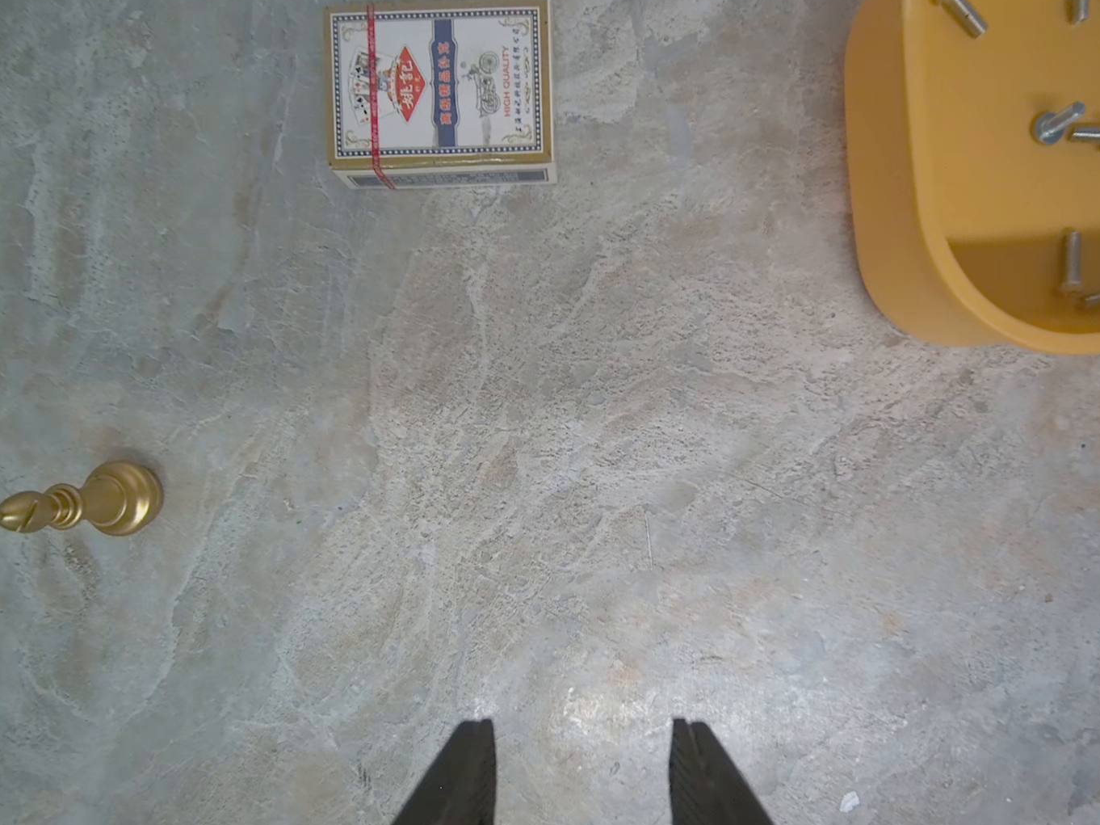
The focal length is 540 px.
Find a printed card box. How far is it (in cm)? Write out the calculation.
Position in the image: (438, 86)
Endpoints: (328, 98), (550, 88)
Size in pixels = sqrt((550 - 328)**2 + (98 - 88)**2) = 222 px
Real size ~ 8.5 cm
Distance = focal length * real size / size in pixels = 540 * 8.5 / 222 = 20.7 cm
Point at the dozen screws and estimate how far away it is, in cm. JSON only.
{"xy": [1093, 135], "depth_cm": 21.4}
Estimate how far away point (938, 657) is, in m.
0.227
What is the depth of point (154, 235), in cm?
22.8
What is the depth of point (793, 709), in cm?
22.8
